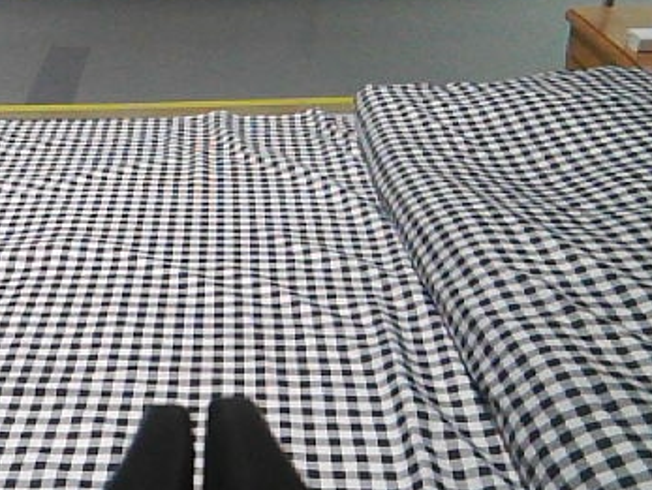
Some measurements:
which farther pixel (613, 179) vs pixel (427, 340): pixel (613, 179)
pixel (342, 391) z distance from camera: 874 mm
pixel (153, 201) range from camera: 1222 mm
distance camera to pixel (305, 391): 872 mm
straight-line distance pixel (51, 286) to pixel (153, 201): 241 mm
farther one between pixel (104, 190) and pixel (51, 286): pixel (104, 190)
